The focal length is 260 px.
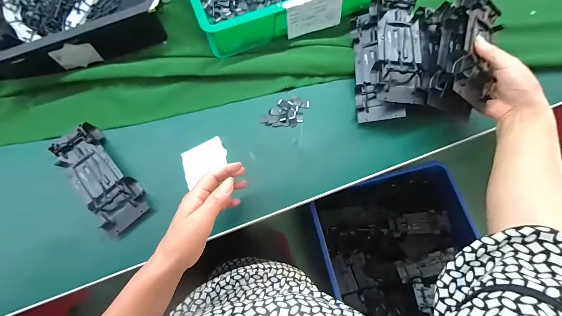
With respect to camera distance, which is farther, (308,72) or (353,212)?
(353,212)

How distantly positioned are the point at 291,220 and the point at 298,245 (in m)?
0.11

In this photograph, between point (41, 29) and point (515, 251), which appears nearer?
point (515, 251)

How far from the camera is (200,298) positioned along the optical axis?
41.7 centimetres

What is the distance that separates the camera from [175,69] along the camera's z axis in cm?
45.3

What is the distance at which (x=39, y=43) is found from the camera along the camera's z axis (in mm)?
400

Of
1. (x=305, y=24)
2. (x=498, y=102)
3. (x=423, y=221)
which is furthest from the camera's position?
(x=423, y=221)

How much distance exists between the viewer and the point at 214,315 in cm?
28.5

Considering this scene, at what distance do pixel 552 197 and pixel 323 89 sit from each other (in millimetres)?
330

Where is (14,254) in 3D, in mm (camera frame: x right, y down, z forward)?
(-521, 189, 492)

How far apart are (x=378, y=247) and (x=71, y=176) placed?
0.89 m

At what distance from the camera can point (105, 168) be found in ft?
1.35

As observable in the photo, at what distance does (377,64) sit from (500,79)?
0.16 m

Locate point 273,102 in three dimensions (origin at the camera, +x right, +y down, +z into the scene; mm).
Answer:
(-12, -99, 452)

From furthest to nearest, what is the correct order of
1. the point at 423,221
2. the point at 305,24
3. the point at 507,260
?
the point at 423,221, the point at 305,24, the point at 507,260

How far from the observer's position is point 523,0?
0.50 metres

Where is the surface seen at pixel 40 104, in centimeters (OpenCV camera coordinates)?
(-44.0, -9.8, 46.0)

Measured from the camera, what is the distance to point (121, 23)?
40.8 cm

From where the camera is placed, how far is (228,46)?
0.45 m

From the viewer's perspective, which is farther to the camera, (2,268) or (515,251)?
(2,268)

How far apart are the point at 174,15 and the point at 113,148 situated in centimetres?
30.0

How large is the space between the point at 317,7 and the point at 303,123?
0.641ft

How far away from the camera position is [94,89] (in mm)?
458
